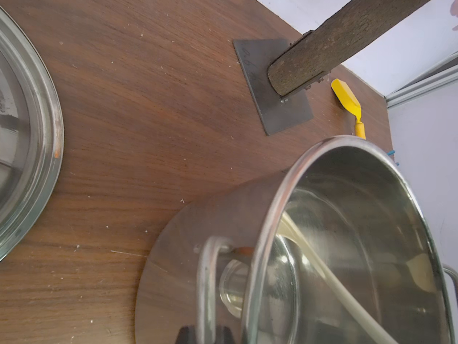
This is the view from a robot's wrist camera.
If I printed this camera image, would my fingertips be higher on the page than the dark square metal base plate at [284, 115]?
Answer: No.
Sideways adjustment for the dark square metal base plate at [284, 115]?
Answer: 0.141 meters to the right to line up with the dark square metal base plate at [284, 115].
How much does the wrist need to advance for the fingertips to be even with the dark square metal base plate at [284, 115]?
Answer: 0.366 meters from the fingertips.
